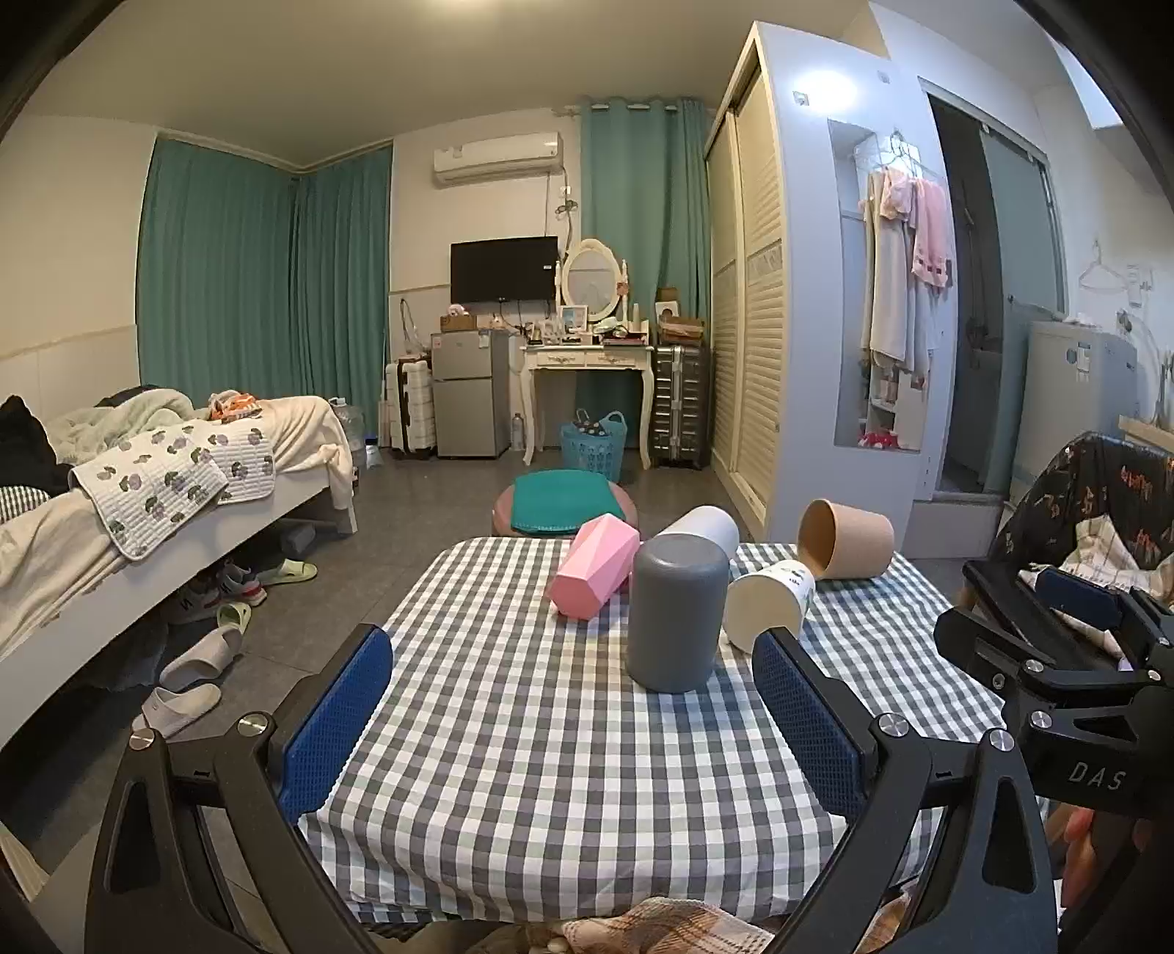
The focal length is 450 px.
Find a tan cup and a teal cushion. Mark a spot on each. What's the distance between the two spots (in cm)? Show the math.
Tan cup: pixel (841, 541), depth ≈ 38.4 cm
Teal cushion: pixel (552, 501), depth ≈ 79.8 cm
Gap across the image ≈ 30.0 cm
Depth gap = 79.8 - 38.4 = 41.4 cm
Total distance = sqrt(gap across the image^2 + depth gap^2) = sqrt(30.0^2 + 41.4^2) = 51.1 cm
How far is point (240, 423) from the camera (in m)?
1.137
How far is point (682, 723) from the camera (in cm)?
27.1
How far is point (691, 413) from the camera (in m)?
2.459
